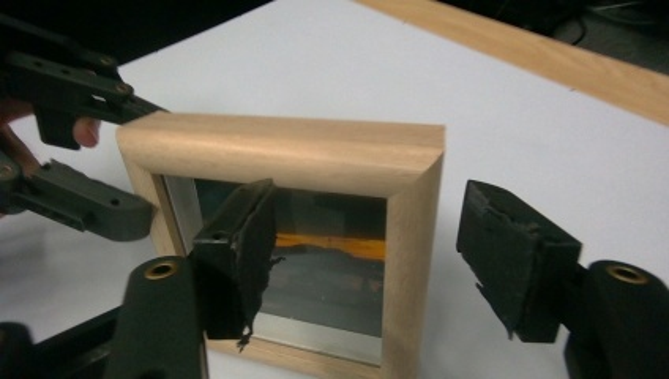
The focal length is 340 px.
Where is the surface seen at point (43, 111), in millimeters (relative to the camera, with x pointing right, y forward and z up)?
(-143, 168, 38)

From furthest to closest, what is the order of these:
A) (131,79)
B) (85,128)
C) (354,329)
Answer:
(131,79) > (85,128) > (354,329)

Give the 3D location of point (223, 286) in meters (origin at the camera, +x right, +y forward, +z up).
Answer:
(-0.022, 0.069, -0.020)

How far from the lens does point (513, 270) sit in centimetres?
7.1

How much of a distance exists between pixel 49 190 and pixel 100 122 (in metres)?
0.072

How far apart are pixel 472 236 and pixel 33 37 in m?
0.203

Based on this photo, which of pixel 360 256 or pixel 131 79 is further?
pixel 131 79

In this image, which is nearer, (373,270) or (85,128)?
(373,270)

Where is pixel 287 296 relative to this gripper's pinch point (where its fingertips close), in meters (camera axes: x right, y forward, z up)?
(-0.026, 0.018, -0.034)

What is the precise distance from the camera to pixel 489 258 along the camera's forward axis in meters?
0.079

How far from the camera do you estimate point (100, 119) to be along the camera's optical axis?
0.167 meters

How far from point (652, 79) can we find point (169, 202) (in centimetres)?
40.1

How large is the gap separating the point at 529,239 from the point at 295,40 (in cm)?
39.6

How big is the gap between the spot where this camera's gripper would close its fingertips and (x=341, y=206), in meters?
0.011

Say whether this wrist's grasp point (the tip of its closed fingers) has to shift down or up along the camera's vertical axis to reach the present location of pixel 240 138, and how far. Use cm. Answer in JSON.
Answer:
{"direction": "up", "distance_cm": 2.1}

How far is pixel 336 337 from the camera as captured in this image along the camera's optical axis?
135mm

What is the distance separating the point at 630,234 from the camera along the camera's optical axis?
7.73 inches

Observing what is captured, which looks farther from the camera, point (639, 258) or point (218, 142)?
point (639, 258)

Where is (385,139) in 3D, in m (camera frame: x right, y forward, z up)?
(0.016, 0.108, 0.016)

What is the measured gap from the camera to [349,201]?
0.108 m

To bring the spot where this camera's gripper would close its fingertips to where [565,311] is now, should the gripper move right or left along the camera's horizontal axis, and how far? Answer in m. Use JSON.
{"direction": "right", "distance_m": 0.036}

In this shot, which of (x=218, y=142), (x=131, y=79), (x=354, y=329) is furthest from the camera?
(x=131, y=79)

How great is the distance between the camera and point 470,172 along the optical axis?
0.793ft

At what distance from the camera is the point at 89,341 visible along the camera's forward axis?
64 millimetres

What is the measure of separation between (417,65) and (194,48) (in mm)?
280

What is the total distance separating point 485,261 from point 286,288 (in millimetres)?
74

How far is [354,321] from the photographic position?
0.407ft
